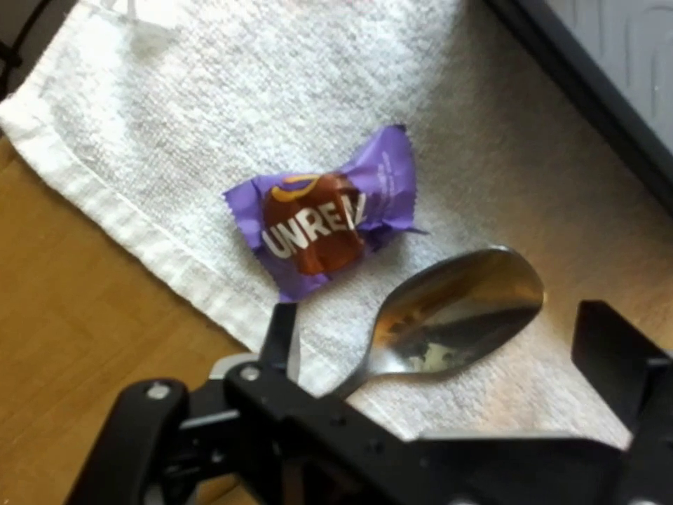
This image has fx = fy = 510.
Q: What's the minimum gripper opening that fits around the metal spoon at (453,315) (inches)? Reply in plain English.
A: The breadth of the metal spoon at (453,315) is about 1.5 in.
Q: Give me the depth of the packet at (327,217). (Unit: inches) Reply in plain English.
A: Measured from the camera, the packet at (327,217) is 6.4 in away.
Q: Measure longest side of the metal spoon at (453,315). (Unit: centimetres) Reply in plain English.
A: The estimate for the length of the metal spoon at (453,315) is 7.6 cm.
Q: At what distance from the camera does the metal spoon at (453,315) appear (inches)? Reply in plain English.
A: In camera coordinates, the metal spoon at (453,315) has a depth of 6.7 in.
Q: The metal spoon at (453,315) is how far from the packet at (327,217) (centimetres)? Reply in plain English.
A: The estimated distance from the metal spoon at (453,315) to the packet at (327,217) is 5.3 cm.
